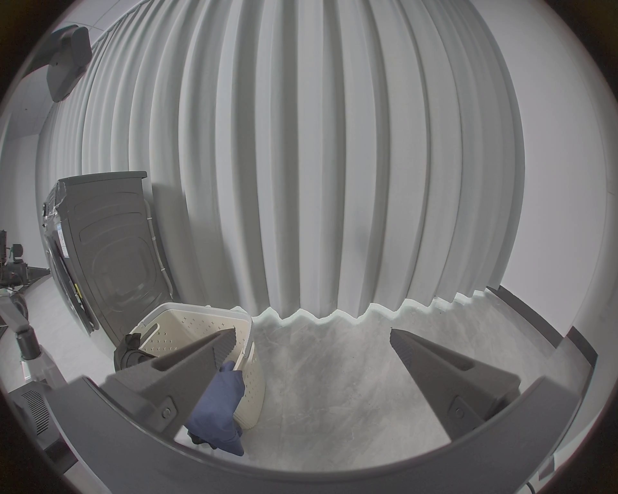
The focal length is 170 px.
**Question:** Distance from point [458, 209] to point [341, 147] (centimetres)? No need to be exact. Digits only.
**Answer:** 71

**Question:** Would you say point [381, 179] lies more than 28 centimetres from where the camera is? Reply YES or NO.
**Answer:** YES

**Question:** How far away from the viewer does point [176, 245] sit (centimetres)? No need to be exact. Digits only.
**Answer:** 75

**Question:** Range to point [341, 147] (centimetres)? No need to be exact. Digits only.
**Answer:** 64

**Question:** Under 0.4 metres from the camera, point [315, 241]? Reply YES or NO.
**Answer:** NO

